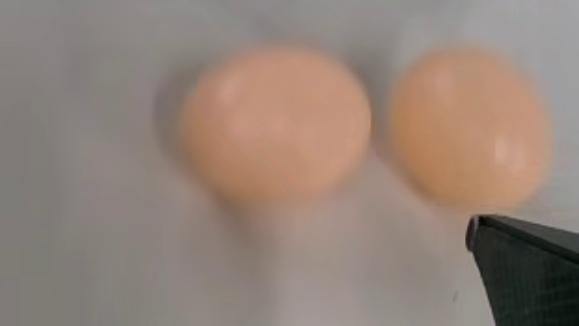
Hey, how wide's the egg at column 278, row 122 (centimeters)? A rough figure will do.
Approximately 5 cm.

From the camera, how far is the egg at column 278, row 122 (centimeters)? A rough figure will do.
Approximately 20 cm.

